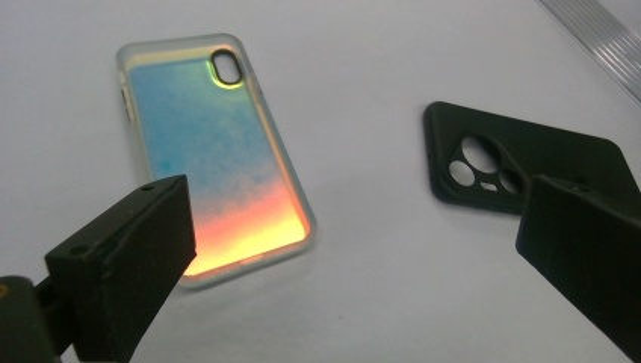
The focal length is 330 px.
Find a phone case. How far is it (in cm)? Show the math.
Pixel: (203, 127)
Edge pixels: (141, 176), (274, 125)
Span in pixels = √((274 - 141)² + (176 - 125)²) = 142 px
True span ≈ 7.8 cm
Distance = focal length × true span / span in pixels = 330 × 7.8 / 142 = 18.1 cm
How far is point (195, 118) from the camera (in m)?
0.190
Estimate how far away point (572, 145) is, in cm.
24.2
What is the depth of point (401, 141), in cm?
21.9
